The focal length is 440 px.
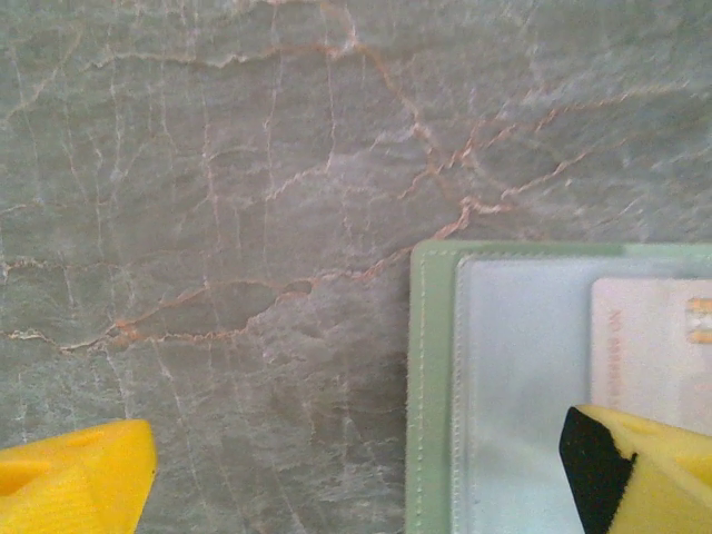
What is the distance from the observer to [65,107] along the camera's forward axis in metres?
0.164

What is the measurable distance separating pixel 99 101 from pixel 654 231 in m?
0.190

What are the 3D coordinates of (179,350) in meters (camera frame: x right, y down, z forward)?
(-0.058, 0.028, 0.149)

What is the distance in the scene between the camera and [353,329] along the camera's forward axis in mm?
138

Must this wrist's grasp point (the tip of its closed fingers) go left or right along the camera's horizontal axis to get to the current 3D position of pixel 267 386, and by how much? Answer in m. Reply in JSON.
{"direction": "left", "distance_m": 0.028}

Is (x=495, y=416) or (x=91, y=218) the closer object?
(x=495, y=416)

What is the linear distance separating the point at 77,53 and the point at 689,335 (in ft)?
0.730

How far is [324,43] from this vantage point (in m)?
0.145

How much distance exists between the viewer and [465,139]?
0.440 ft

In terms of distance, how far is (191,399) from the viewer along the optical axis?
0.147 m

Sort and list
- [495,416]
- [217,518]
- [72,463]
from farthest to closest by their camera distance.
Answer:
[217,518]
[495,416]
[72,463]

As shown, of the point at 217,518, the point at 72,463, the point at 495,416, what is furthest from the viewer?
the point at 217,518

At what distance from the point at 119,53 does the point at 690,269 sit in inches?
7.89

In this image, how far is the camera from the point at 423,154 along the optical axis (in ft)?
0.448

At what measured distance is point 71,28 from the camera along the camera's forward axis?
16.5cm

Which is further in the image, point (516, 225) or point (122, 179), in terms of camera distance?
point (122, 179)

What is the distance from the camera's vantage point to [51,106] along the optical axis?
16.5 centimetres

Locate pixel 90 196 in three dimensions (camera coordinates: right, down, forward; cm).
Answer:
(-9.5, -2.6, 15.9)

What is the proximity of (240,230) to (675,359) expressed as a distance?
0.132m

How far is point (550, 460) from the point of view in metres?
0.117

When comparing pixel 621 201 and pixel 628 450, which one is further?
pixel 621 201

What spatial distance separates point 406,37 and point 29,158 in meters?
0.147

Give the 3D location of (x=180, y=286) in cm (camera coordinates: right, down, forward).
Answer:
(-5.8, 0.6, 15.0)

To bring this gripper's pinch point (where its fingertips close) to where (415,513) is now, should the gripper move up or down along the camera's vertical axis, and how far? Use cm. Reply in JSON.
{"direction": "down", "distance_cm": 3.8}

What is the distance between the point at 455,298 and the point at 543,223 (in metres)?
0.034

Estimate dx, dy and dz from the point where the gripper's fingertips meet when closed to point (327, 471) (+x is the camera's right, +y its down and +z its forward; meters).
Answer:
(-0.008, 0.029, 0.043)

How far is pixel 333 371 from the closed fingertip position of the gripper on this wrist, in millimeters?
45
